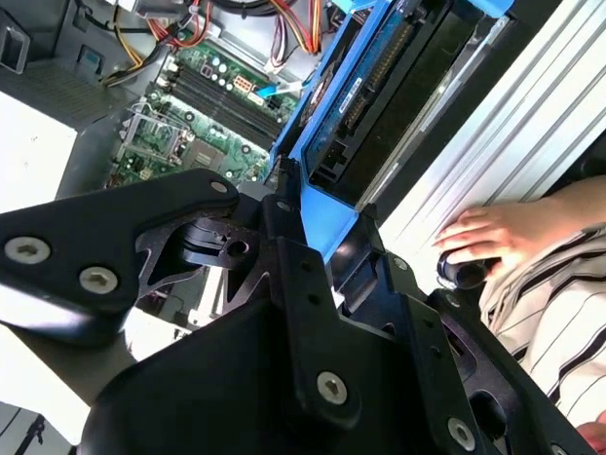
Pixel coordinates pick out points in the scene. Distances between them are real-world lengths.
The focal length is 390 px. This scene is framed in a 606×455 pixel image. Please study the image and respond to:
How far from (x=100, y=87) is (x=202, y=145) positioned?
122 mm

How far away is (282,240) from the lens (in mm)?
95

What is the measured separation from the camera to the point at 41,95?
323mm

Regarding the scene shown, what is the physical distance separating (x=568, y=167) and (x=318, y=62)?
1.191ft

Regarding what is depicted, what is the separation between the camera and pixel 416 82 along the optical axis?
142mm

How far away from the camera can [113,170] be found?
47.4cm

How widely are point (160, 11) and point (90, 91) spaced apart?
126 millimetres

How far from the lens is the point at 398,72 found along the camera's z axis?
0.462ft

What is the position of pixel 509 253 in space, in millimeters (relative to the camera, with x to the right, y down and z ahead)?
(267, 34, 499)

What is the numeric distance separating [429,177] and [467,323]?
0.431 m

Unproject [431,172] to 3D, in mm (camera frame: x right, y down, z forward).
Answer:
(170, -72, 510)

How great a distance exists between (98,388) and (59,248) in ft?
0.082

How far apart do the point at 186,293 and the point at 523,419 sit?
1.345 ft

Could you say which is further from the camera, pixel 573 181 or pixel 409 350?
pixel 573 181

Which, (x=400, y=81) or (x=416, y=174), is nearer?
(x=400, y=81)

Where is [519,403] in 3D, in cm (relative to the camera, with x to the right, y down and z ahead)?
(5.1, 4.1, 9.0)

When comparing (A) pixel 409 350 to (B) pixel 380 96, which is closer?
(A) pixel 409 350

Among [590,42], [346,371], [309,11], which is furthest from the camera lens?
[590,42]

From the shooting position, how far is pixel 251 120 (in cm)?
44.8

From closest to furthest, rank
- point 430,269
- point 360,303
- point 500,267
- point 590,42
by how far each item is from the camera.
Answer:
point 360,303 → point 590,42 → point 500,267 → point 430,269

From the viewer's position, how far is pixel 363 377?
0.076 meters

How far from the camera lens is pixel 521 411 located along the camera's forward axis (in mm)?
88

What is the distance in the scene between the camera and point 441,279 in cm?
58.5
